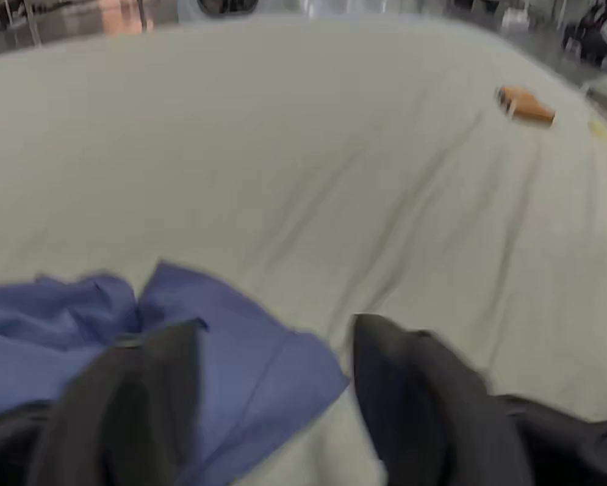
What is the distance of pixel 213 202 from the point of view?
0.975 feet

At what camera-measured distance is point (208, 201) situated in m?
0.297

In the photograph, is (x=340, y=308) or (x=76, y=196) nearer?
(x=340, y=308)

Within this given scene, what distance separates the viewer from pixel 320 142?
362 millimetres

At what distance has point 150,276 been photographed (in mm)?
239

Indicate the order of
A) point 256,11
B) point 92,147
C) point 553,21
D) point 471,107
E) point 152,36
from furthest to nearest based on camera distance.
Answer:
point 553,21 > point 256,11 > point 152,36 > point 471,107 > point 92,147

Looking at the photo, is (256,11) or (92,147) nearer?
(92,147)

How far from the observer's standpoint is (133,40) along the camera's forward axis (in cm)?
62.9

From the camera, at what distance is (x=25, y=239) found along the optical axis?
9.99 inches

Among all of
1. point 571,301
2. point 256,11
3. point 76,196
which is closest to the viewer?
point 571,301

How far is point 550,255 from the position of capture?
26.1 centimetres

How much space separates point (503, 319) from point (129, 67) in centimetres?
65.2

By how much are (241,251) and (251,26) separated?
637mm

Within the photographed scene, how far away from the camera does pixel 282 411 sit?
0.174 m

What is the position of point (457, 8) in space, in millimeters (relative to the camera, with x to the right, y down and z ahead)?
(2094, -2905, 3497)

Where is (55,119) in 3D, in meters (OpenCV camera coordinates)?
(-0.360, -0.162, 0.393)

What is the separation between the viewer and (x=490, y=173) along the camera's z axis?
0.336 meters

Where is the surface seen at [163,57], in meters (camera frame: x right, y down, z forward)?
(-0.262, -0.336, 0.540)

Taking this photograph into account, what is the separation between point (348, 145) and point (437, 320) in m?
0.211

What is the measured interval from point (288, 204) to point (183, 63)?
0.397 meters

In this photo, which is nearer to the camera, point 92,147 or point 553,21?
point 92,147

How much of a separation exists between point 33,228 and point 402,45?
69.4cm

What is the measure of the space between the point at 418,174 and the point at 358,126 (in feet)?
0.337
